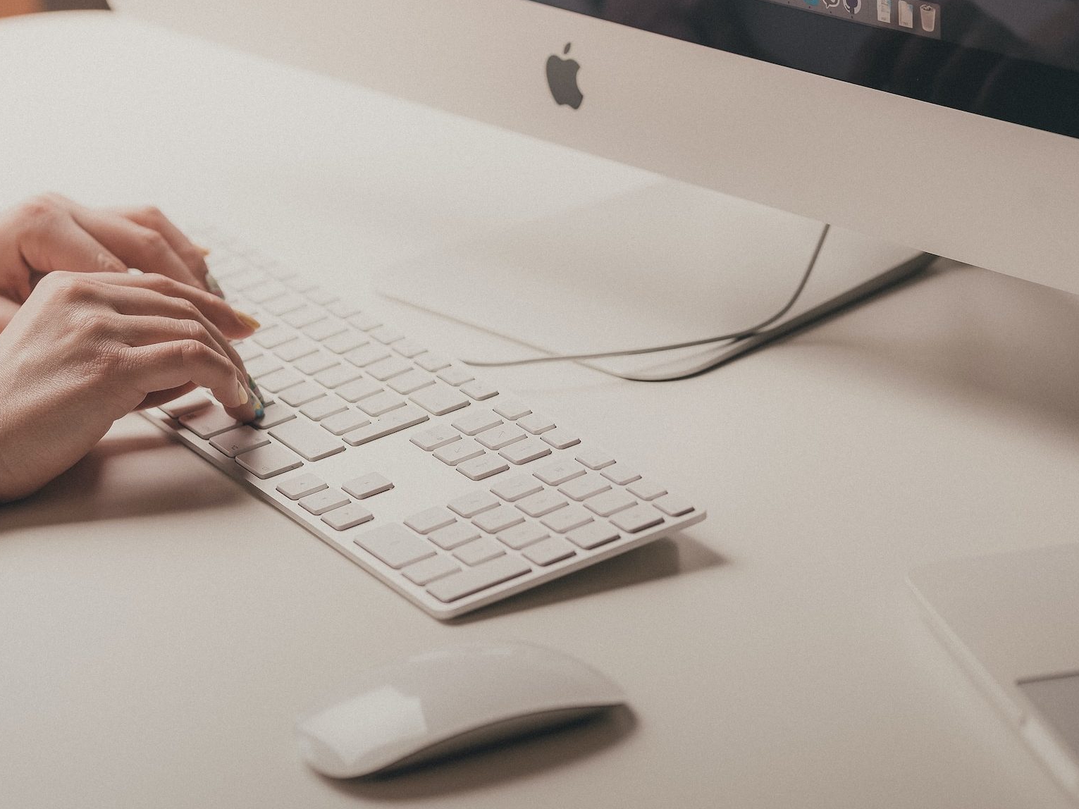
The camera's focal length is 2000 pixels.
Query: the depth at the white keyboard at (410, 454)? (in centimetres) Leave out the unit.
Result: 82.4
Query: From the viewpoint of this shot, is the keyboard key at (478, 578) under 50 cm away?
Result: no
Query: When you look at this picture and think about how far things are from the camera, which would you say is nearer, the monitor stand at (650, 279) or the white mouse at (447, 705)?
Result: white mouse
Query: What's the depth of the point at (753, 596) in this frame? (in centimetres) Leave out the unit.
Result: 75.7
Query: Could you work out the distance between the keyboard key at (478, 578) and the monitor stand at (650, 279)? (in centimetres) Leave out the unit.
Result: 28.3
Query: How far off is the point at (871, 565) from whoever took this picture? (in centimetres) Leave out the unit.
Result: 76.9
